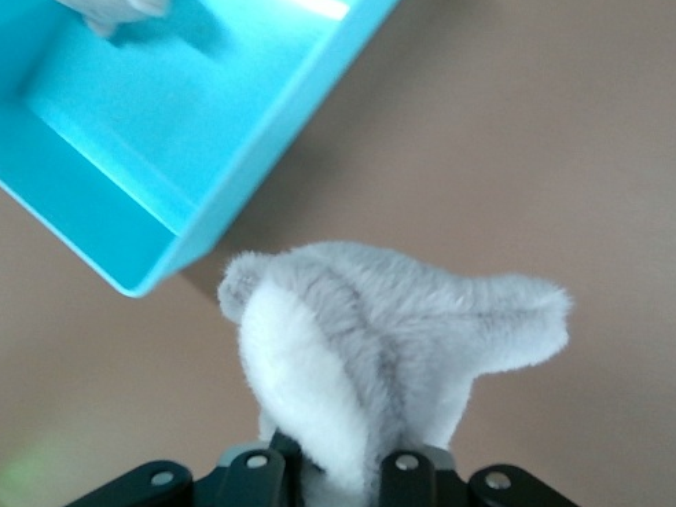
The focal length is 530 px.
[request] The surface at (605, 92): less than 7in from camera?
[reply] no
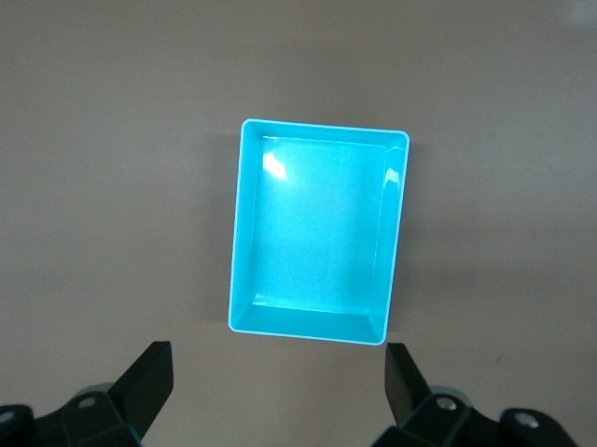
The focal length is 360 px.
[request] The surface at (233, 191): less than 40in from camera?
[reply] yes
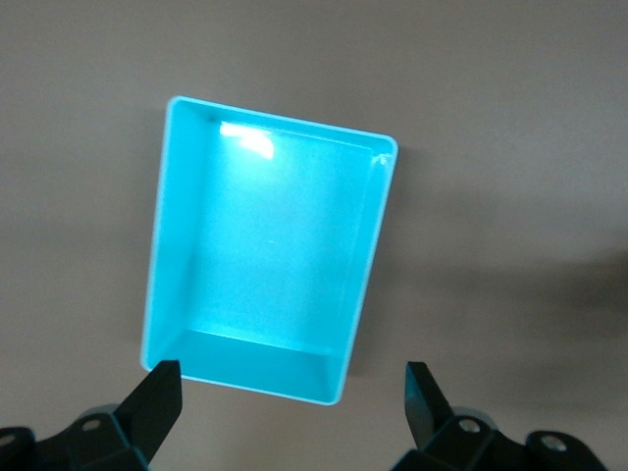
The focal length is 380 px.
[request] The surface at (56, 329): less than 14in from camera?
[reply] no
